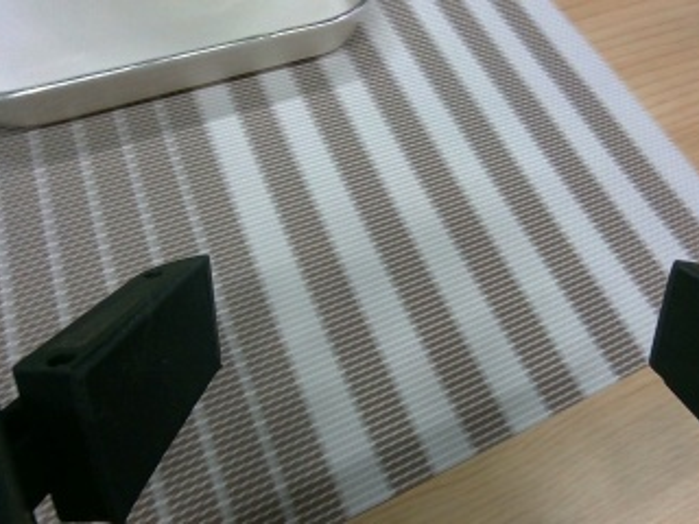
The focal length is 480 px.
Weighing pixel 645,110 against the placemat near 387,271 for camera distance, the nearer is the placemat near 387,271.
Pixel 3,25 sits 6.9 in from the camera.
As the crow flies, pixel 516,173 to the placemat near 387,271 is 2.3 in.
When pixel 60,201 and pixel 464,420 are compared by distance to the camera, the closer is pixel 464,420.
